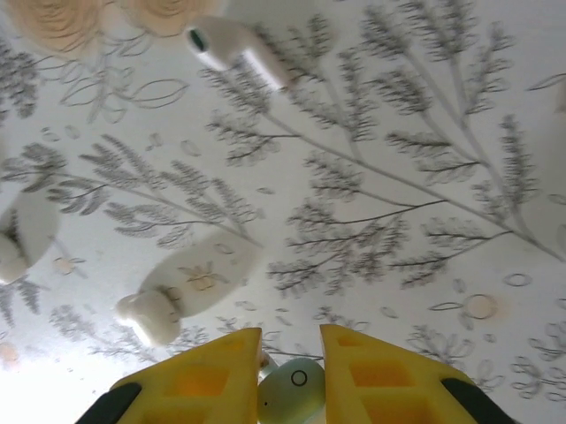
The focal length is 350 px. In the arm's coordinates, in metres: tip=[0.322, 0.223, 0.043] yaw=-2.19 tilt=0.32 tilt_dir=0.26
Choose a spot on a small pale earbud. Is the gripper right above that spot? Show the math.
Small pale earbud: at (292, 397)
Spot straight below the gripper: (309, 293)
Gap right in the image ≈ 0.003 m
Gap up in the image ≈ -0.009 m
Image right, in the arm's axes = (cos(yaw), sin(yaw)) = (cos(-2.19), sin(-2.19)) = (-0.580, -0.814)
Image up, in the arm's axes = (-sin(yaw), cos(yaw)) = (0.814, -0.580)
Move = gap right · image right + gap up · image up = 0.003 · (-0.580, -0.814) + (-0.009) · (0.814, -0.580) = (-0.009, 0.003) m
Target = tip + move = (0.322, 0.223) + (-0.009, 0.003) = (0.313, 0.226) m
Distance to move = √((-0.009)² + 0.003²) = 0.009 m
Lined up (within 0.02 m)? 0.009 < 0.02, so yes
